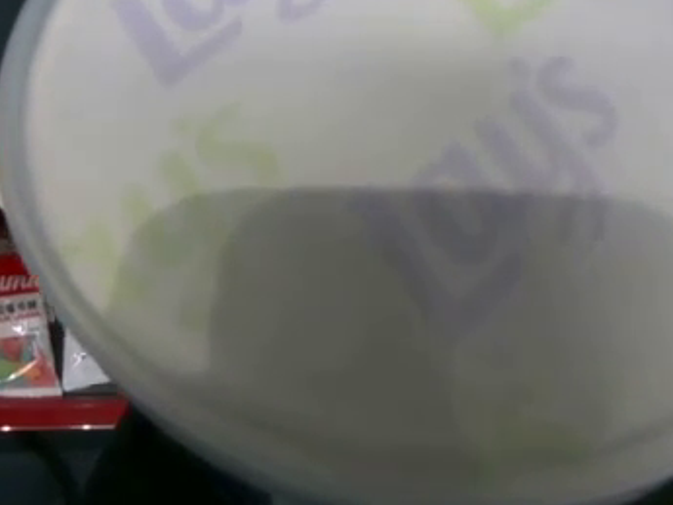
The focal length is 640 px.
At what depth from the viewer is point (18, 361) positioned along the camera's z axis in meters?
0.708

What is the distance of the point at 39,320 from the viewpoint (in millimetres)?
725

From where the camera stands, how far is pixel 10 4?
461 mm

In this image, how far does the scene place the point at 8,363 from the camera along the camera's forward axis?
0.704m
